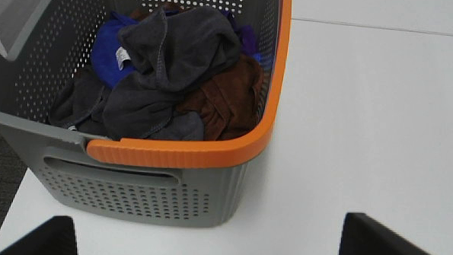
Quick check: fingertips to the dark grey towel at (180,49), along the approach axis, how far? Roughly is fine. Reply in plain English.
The along-axis distance from the fingertips to the dark grey towel at (180,49) works out to 0.37 meters.
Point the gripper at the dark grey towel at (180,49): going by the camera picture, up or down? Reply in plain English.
To aim directly at the dark grey towel at (180,49), the end effector must shift, in its own camera frame, up.
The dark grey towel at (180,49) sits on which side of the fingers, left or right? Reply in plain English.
The side of the gripper that the dark grey towel at (180,49) is on is the left.
